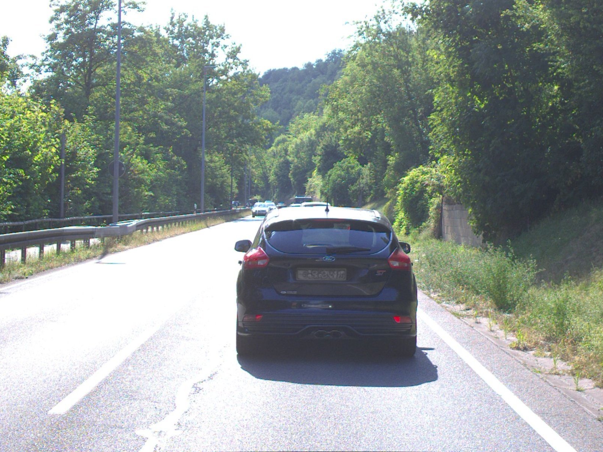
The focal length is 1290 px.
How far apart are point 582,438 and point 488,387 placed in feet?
7.58

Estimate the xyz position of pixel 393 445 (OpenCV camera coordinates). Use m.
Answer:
(0.57, 1.36, 8.07)

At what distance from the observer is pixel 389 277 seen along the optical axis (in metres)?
11.9

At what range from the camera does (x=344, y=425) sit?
29.0 feet

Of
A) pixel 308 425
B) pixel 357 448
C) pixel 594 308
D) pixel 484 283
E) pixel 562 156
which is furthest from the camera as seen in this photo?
pixel 562 156

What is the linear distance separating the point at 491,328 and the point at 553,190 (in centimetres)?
1356

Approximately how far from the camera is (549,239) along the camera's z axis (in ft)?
87.3

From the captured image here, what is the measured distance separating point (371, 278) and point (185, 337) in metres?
3.32

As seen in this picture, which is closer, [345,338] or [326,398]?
[326,398]

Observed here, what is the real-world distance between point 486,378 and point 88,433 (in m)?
4.08

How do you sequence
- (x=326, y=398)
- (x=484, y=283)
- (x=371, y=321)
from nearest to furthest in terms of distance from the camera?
1. (x=326, y=398)
2. (x=371, y=321)
3. (x=484, y=283)

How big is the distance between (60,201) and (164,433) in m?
37.1

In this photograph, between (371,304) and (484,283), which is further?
(484,283)

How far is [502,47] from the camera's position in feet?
92.3

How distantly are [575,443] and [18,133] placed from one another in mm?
31029

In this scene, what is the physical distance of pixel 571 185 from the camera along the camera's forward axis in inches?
1102

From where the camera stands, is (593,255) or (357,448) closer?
(357,448)

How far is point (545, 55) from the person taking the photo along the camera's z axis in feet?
90.7

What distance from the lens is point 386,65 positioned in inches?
2694

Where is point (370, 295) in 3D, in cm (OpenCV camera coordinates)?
(64, 64, 1190)

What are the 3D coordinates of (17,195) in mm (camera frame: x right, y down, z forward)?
(-8267, -874, 37745)

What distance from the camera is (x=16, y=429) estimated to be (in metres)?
8.53

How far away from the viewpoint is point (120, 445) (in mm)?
8034
